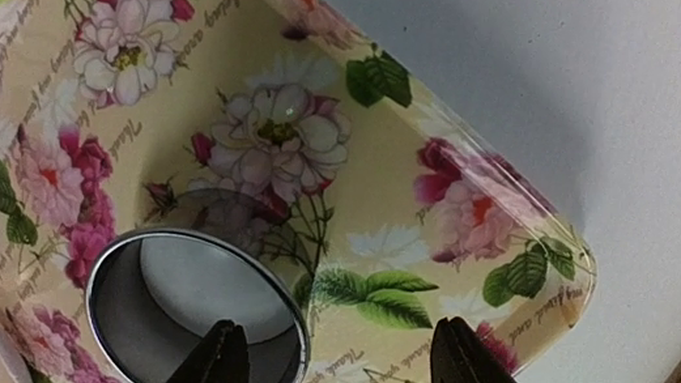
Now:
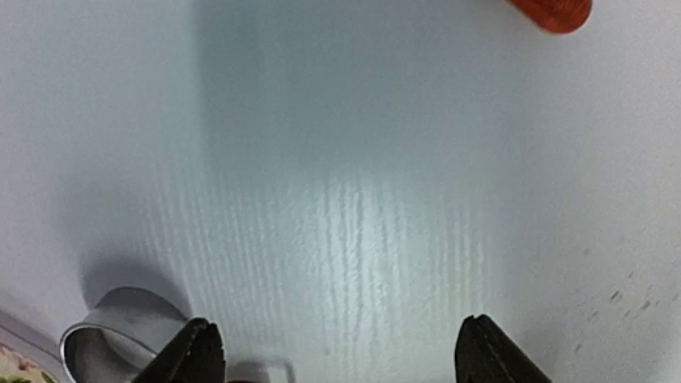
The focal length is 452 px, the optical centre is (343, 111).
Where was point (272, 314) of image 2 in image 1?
out of view
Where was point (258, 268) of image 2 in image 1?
out of view
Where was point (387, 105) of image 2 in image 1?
out of view
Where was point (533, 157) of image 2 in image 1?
out of view
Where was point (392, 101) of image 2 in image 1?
out of view
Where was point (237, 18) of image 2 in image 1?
out of view
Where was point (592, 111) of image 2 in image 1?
out of view
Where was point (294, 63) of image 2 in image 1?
out of view
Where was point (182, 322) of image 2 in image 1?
on the gripper
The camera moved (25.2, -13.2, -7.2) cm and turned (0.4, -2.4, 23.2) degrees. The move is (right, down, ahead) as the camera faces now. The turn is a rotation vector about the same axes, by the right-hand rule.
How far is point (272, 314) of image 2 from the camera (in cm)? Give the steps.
Same point in image 1: out of view, so can't triangulate
Depth ≈ 18.7 cm
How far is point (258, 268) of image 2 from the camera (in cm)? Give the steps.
Same point in image 1: out of view, so can't triangulate
Depth ≈ 18.3 cm
